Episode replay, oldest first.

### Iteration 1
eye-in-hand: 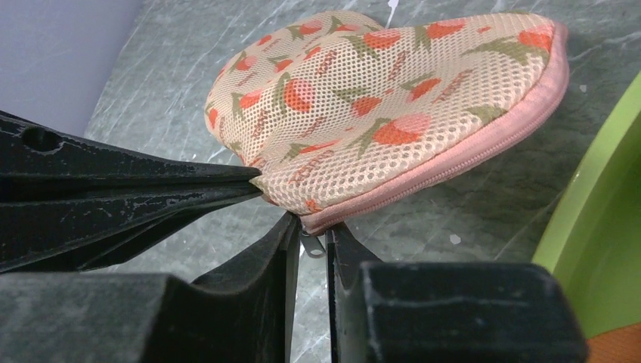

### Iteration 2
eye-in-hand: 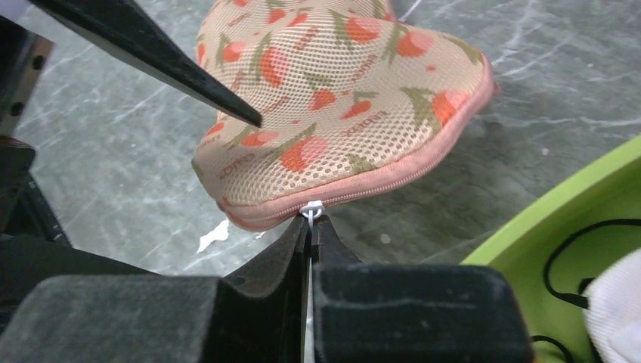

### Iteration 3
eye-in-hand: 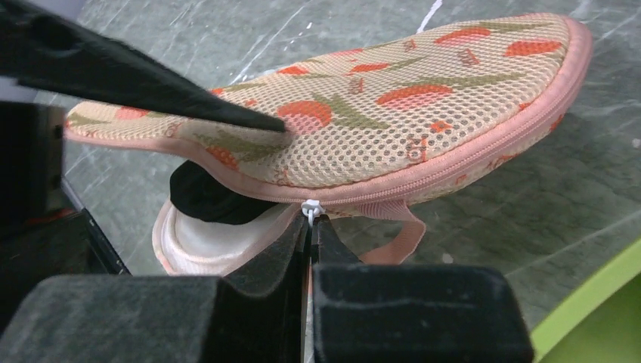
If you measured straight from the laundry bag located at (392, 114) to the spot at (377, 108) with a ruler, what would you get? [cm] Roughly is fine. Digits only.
1

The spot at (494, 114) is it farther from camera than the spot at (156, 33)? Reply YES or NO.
NO

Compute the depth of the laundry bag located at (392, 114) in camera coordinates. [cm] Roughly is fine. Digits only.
13

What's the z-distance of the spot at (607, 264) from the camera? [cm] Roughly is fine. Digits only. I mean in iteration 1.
18

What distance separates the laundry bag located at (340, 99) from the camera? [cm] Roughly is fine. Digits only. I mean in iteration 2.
17

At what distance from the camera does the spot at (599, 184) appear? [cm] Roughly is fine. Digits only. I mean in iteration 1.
14

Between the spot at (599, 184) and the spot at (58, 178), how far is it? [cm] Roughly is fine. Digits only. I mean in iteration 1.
20

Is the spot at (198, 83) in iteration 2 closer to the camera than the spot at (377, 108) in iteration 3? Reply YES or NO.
YES

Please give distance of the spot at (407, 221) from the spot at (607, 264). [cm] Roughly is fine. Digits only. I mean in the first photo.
12

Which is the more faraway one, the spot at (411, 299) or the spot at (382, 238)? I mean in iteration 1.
spot at (382, 238)

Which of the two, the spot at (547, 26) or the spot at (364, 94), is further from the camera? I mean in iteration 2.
spot at (547, 26)

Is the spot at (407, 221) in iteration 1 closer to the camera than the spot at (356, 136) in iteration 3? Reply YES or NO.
NO

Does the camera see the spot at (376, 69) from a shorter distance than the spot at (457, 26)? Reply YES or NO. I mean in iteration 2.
YES

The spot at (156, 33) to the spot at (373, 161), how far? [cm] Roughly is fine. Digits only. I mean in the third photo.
41

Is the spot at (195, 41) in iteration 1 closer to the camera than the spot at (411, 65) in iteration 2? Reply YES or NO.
NO

